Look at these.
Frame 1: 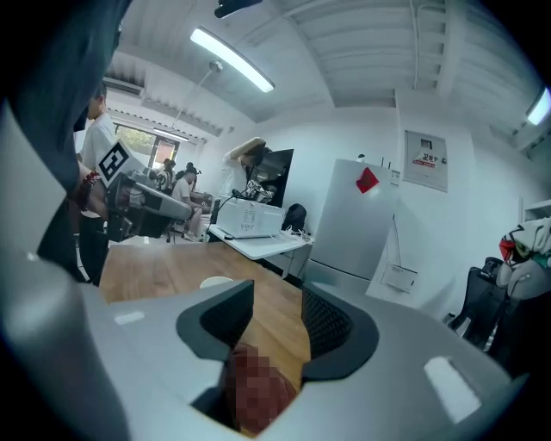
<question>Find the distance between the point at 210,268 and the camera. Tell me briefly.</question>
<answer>About 47 cm from the camera.</answer>
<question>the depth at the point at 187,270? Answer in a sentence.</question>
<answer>It's roughly 40 cm from the lens.</answer>
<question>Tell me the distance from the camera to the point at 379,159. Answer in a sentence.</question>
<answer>The point at 379,159 sits about 118 cm away.</answer>
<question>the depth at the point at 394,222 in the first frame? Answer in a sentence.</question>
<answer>The point at 394,222 in the first frame sits about 96 cm away.</answer>
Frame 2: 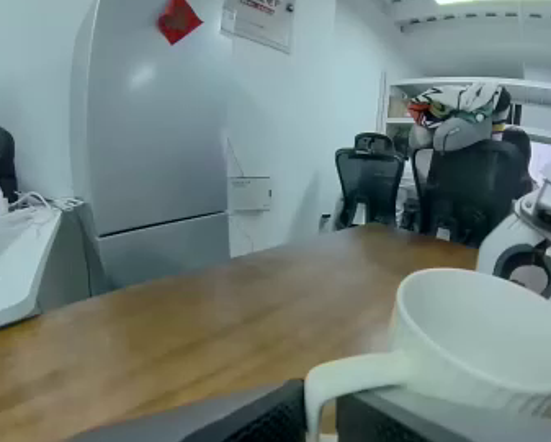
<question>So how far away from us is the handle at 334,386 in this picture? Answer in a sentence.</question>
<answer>That's 8 cm.</answer>
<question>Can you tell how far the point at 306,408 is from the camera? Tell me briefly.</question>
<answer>9 cm or so.</answer>
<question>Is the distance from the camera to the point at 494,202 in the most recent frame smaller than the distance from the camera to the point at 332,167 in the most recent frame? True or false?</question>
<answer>true</answer>
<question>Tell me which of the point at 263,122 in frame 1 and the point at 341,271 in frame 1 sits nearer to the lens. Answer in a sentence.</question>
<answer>The point at 341,271 in frame 1 is in front.</answer>
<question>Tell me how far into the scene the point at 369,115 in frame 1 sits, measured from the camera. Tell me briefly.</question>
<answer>Somewhere near 122 cm.</answer>
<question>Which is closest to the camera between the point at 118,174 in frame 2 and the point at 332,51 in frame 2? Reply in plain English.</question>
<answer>The point at 118,174 in frame 2, by the look of it.</answer>
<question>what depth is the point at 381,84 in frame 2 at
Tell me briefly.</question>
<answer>About 230 cm.</answer>
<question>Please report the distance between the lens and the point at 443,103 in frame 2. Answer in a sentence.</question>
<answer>I'd say 70 cm.</answer>
